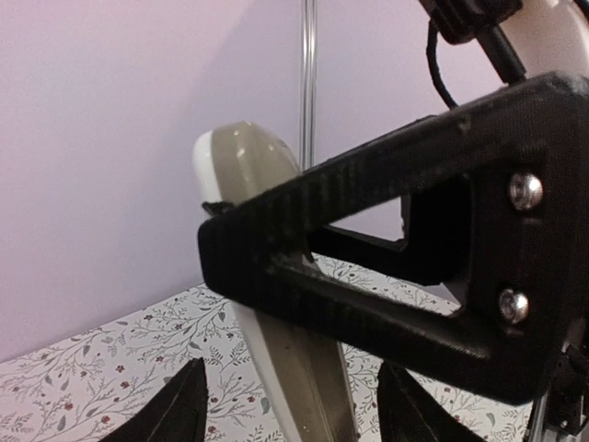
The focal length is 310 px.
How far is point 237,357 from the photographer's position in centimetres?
49.3

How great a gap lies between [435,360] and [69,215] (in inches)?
23.28

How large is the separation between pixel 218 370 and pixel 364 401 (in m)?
0.24

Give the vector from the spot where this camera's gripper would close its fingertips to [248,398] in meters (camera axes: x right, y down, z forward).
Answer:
(-0.066, 0.220, 0.322)

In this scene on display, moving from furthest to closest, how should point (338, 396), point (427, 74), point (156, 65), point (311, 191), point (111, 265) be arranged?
point (427, 74)
point (111, 265)
point (156, 65)
point (338, 396)
point (311, 191)

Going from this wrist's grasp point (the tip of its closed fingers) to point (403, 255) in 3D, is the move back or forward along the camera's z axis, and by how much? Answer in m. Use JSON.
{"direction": "forward", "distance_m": 0.024}

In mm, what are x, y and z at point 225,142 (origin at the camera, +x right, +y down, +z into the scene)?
(-14, -16, 63)

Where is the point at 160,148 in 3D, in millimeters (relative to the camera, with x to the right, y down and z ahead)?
(-257, -133, 569)

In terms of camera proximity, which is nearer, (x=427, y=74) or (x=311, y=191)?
(x=311, y=191)

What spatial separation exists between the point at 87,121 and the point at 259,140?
1.755 feet

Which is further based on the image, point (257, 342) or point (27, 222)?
point (27, 222)

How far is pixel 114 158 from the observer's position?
505 millimetres

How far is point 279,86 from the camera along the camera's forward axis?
753 mm

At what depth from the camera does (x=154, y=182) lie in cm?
57.8

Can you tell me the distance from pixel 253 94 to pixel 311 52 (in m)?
0.23

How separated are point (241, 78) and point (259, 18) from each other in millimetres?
163

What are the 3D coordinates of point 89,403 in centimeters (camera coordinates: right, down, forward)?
(-31.5, 29.1, 35.9)

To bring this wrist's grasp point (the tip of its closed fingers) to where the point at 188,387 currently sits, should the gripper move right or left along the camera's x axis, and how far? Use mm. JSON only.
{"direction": "left", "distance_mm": 29}

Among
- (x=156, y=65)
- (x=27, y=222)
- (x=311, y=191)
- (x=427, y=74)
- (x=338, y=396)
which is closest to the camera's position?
(x=311, y=191)

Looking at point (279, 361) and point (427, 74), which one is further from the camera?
point (427, 74)

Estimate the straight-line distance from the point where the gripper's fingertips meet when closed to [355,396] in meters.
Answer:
0.40

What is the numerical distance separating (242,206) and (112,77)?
1.834 feet

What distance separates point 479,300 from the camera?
0.05 m

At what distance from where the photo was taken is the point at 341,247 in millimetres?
118

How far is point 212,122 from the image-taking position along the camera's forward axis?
0.64 metres

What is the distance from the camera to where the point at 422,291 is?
26.34 inches

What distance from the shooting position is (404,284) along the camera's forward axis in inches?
27.43
